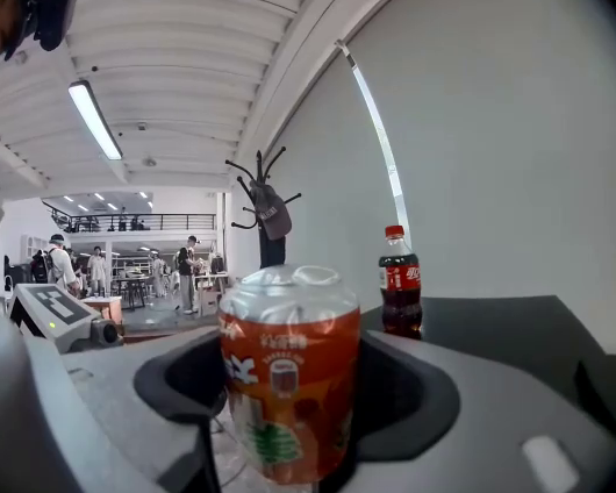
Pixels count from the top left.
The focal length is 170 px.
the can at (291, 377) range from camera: 0.057 m
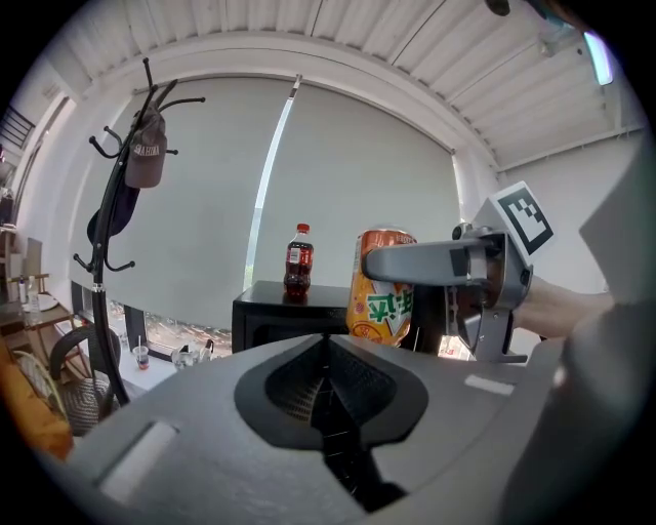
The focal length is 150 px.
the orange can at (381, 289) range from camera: 0.130 m
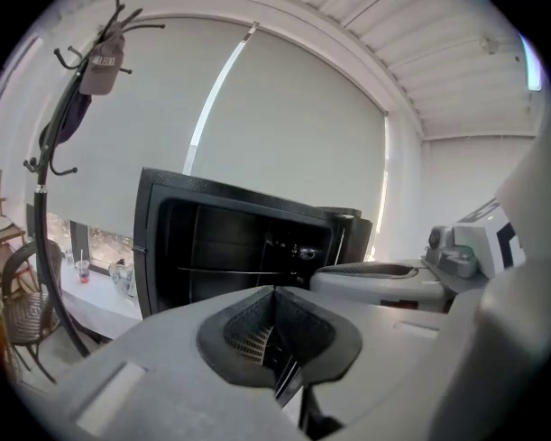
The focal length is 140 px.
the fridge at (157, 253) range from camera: 0.160 m
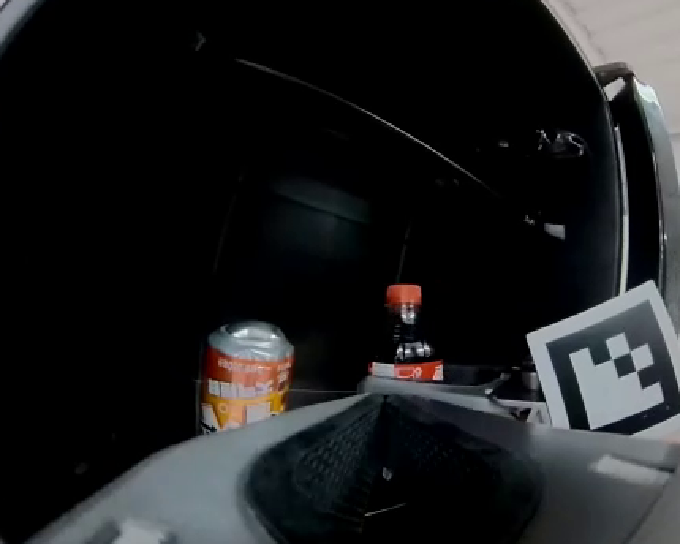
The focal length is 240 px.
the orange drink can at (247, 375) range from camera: 0.144 m
